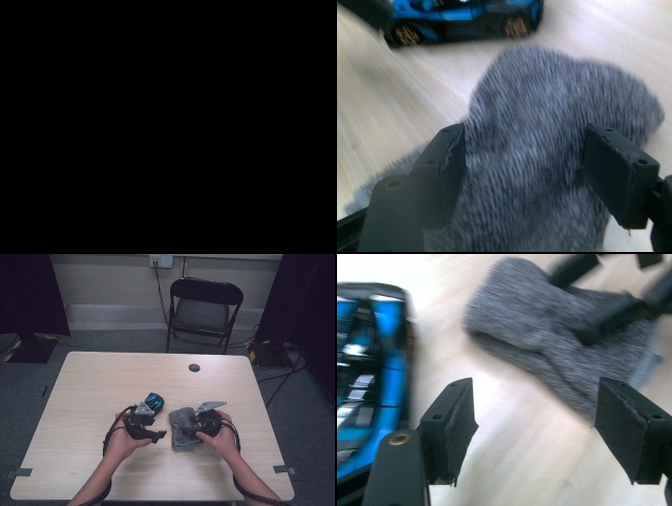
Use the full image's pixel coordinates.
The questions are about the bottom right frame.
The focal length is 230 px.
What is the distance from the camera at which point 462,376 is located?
17.0 centimetres

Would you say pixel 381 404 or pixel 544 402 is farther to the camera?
pixel 544 402

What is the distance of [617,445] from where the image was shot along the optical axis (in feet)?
0.256

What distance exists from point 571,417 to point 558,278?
0.107 metres

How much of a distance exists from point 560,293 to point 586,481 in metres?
0.135

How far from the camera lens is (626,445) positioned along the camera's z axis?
7.3 centimetres

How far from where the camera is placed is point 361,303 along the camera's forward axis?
0.152 metres

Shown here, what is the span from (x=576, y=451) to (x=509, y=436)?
0.153 feet

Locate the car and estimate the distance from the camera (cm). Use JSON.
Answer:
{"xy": [347, 380], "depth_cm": 12.8}

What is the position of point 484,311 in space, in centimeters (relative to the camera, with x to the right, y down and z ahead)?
(-1.3, -4.7, 15.7)

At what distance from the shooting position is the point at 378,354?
13.9 cm

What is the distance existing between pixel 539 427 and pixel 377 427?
0.098 m

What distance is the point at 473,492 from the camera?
0.438 feet

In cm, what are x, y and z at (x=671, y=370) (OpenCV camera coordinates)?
(15.0, -0.9, 19.6)

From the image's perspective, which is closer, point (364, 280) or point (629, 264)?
point (364, 280)

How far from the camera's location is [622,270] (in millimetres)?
262

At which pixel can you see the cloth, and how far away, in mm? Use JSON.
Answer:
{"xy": [552, 354], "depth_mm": 155}

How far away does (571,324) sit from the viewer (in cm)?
16.5

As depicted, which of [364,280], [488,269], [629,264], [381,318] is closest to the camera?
[381,318]
